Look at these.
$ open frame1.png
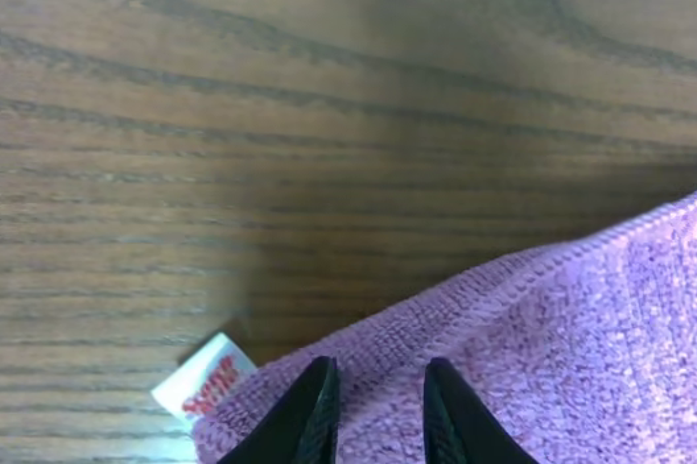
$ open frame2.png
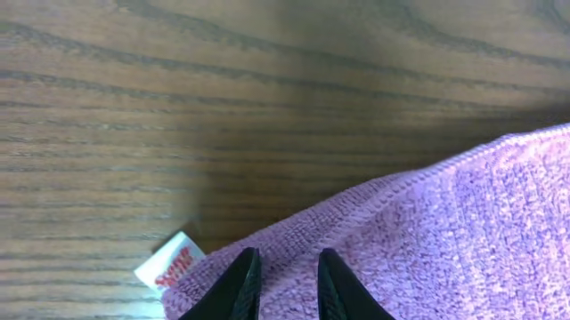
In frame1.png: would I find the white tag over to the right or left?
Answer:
Left.
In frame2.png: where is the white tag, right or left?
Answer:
Left.
